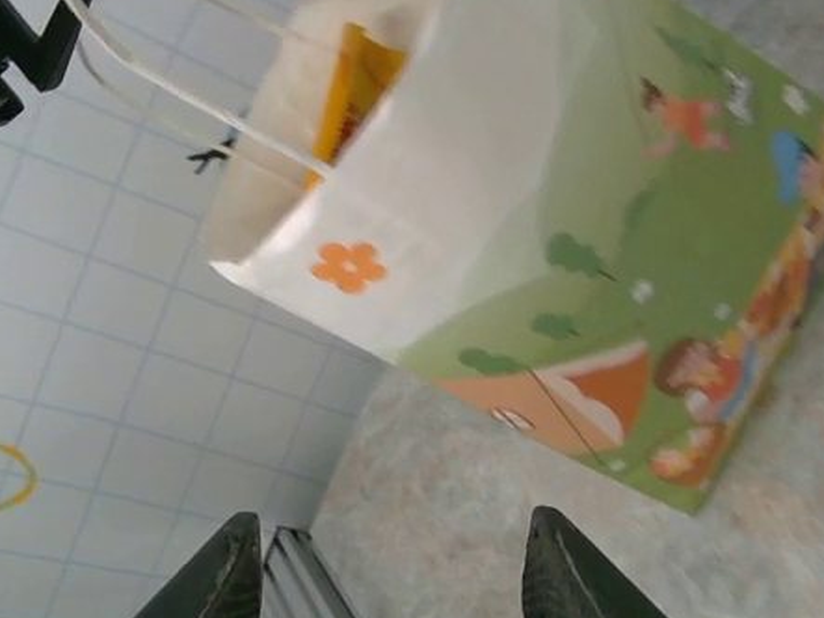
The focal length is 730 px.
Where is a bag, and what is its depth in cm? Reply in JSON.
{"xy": [588, 214], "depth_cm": 25.2}
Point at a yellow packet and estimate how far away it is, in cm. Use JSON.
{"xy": [369, 66], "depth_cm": 37.8}
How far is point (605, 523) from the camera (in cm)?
41.8
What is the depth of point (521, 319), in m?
0.27
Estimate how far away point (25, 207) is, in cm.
64.1
